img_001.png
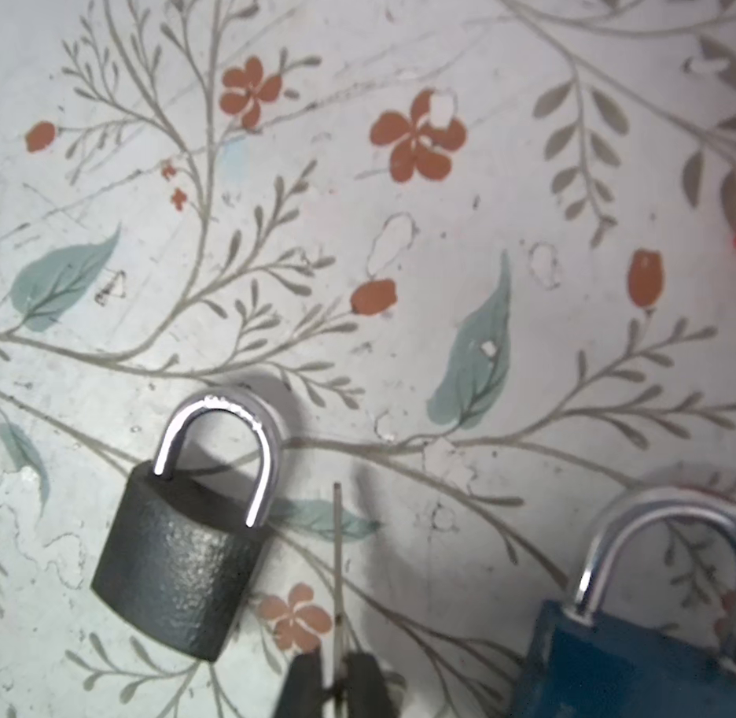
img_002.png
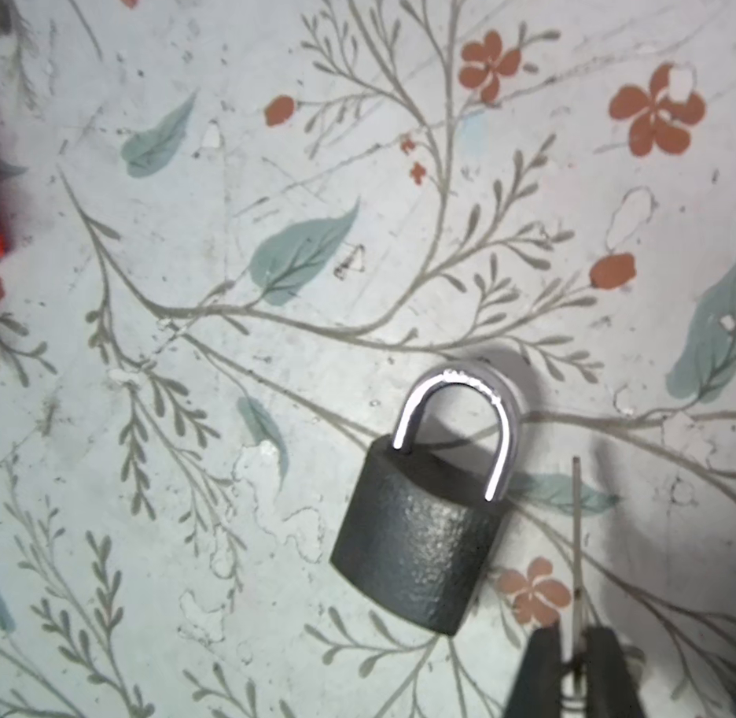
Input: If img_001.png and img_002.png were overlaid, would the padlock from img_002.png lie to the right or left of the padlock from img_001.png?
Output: right
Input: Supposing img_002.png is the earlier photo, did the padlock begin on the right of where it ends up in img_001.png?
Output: yes
